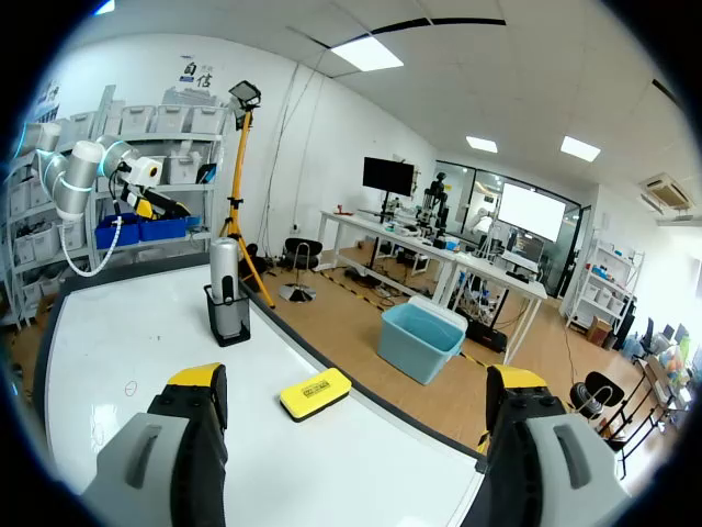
Depth-wise, point <505, 347> or point <340, 124>: which comes first?
A) point <505, 347> B) point <340, 124>
Answer: A
Is it point <170, 184> or point <363, 127> that's farther from the camera?
A) point <170, 184> B) point <363, 127>
Answer: B
Is point <516, 320> more than 20 ft from where the picture was taken?
A) No B) Yes
Answer: A
Estimate the distance from the camera to point <438, 316>.
A) 7.6 ft B) 11.0 ft C) 5.2 ft D) 3.6 ft
Answer: C
What distance separates point <459, 127> from the camera?
A) 10.9 ft B) 23.6 ft
Answer: A
